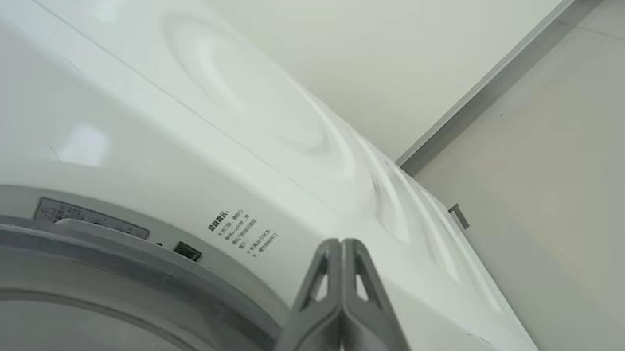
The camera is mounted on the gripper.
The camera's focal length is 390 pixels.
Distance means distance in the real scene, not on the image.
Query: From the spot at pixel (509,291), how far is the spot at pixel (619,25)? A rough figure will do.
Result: 22 in
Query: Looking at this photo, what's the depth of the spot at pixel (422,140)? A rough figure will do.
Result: 36 in
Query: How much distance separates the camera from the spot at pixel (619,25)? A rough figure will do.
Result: 30 in
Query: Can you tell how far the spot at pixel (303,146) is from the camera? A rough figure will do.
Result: 17 in
